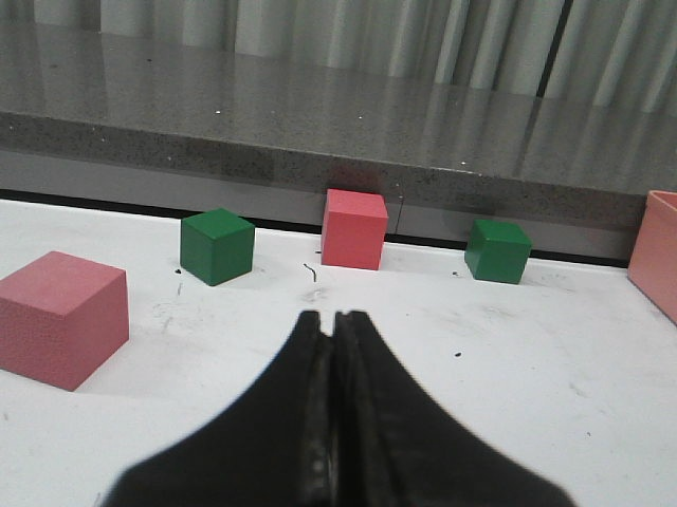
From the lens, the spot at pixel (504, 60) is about 46.5 inches away.
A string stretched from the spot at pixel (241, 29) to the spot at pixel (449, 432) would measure 46.3 inches.
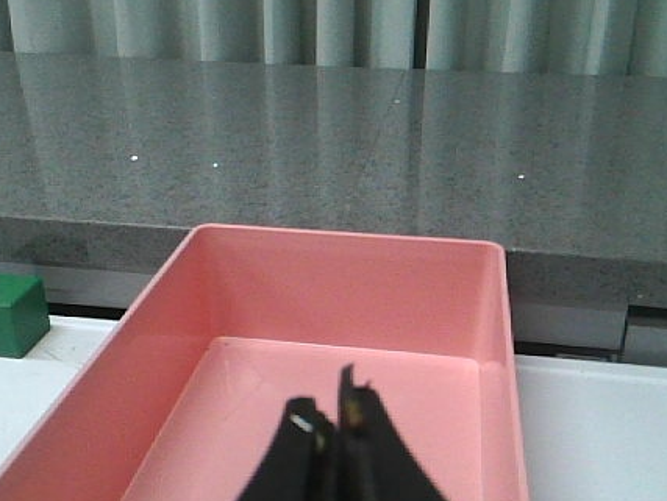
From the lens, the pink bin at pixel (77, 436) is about 16.3 inches away.
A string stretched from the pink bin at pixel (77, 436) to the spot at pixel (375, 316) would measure 10.3 inches.
